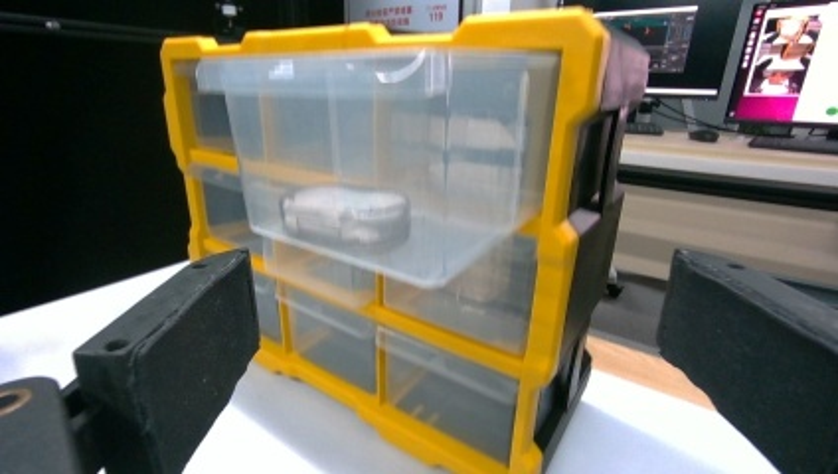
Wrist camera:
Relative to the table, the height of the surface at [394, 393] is 40 mm.
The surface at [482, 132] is 256 mm above the table.
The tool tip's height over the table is 230 mm.
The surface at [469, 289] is 152 mm above the table.
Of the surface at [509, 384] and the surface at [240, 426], the surface at [240, 426] is lower.
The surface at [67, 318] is 0 mm above the table.
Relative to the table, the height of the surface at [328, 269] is 136 mm.
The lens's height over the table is 271 mm.
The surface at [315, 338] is 56 mm above the table.
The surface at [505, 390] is 96 mm above the table.
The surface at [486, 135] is 254 mm above the table.
